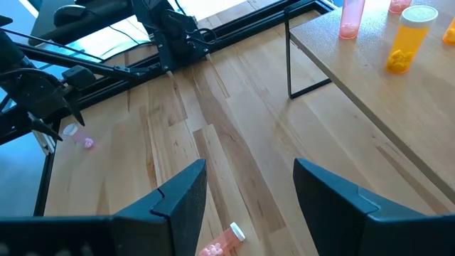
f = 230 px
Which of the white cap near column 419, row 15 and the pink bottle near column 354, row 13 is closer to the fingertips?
the white cap
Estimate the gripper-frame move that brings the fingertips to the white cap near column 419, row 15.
right by 0.156 m, up by 0.079 m, forward by 0.130 m
